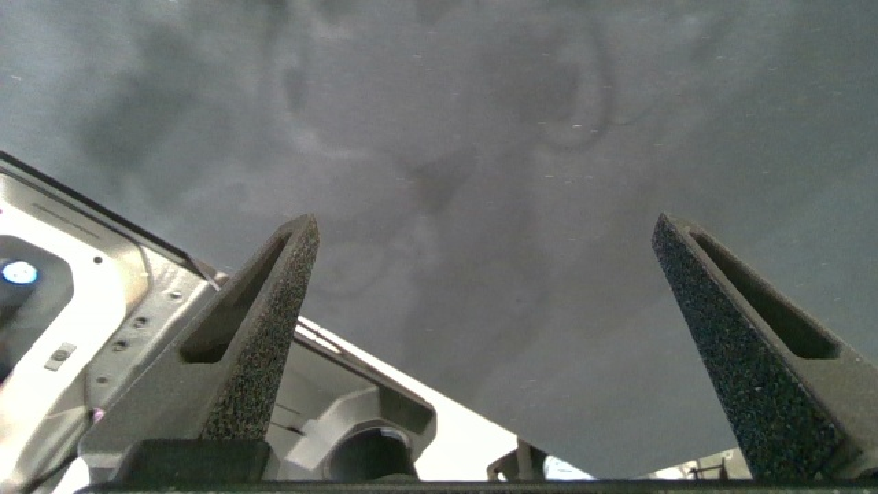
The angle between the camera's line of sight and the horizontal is 48 deg.
